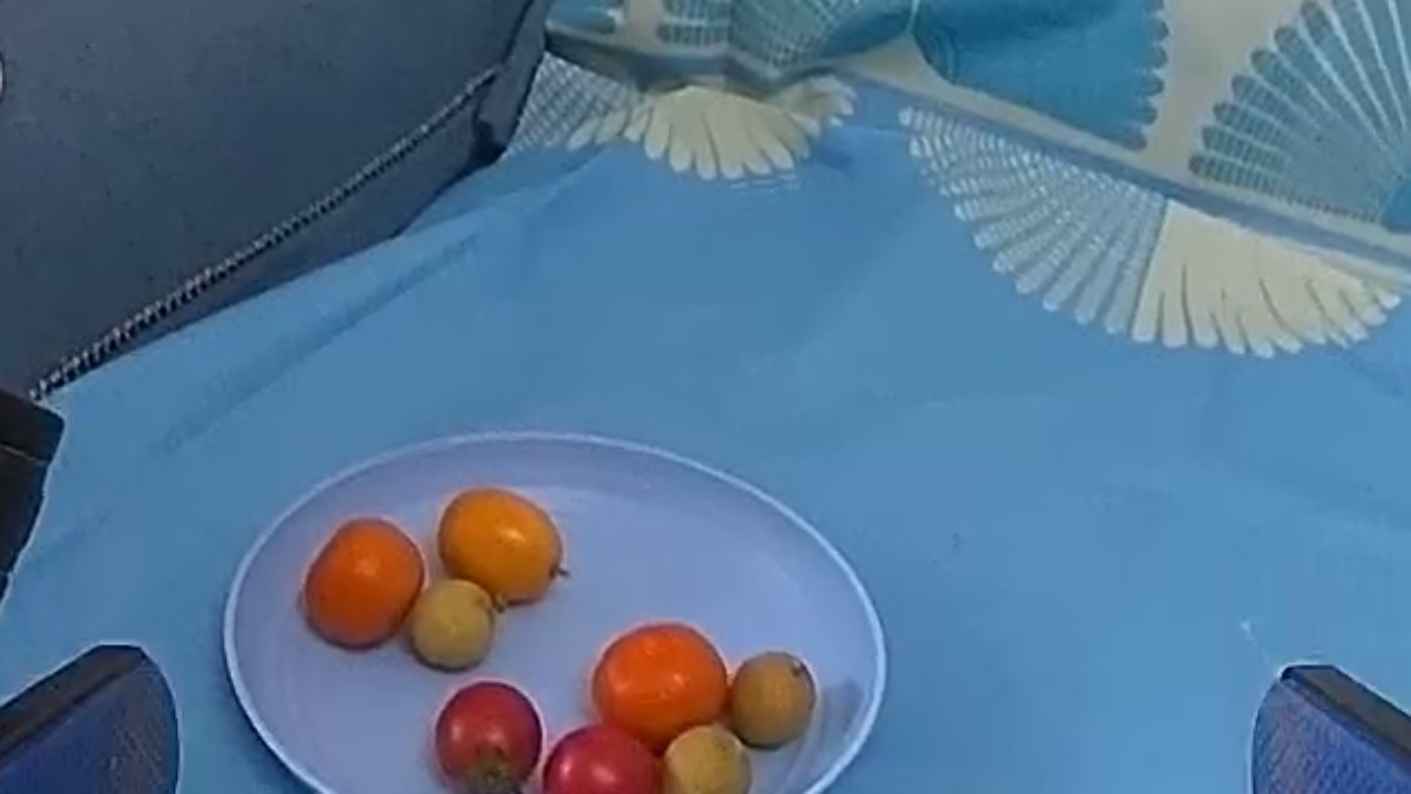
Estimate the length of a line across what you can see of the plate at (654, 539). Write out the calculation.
Physical size ≈ 18.7 cm
Opposite edges: (229, 660), (883, 660)
Apparent size = 883 - 229 = 654 px
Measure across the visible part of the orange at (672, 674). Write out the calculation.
Physical size ≈ 3.8 cm
Opposite edges: (595, 715), (717, 651)
Apparent size = √((717 - 595)² + (715 - 651)²) = 138 px
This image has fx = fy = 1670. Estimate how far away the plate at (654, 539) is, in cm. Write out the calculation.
Depth = focal length · physical size / apparent size = 1670 · 18.7 / 654 = 47.8 cm
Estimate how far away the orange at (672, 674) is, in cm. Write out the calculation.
Depth = focal length · physical size / apparent size = 1670 · 3.8 / 138 = 46.0 cm
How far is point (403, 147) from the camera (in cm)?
72.1
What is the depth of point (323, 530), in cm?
50.6
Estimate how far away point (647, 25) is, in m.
0.828
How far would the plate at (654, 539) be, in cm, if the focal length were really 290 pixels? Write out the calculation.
Depth = focal length · physical size / apparent size = 290 · 18.7 / 654 = 8.3 cm
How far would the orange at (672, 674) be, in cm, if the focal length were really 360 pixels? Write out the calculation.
Depth = focal length · physical size / apparent size = 360 · 3.8 / 138 = 9.9 cm
